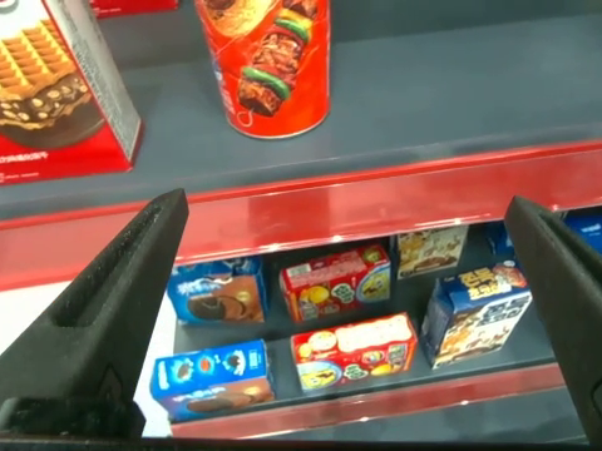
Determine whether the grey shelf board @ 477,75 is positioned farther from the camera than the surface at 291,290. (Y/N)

N.

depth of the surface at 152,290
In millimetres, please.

101 mm.

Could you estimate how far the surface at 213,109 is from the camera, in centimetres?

27.2 cm.

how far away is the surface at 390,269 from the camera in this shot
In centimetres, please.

61.0 cm.

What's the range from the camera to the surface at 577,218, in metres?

0.538 m.

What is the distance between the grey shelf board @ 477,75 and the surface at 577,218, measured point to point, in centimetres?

37.5 cm.

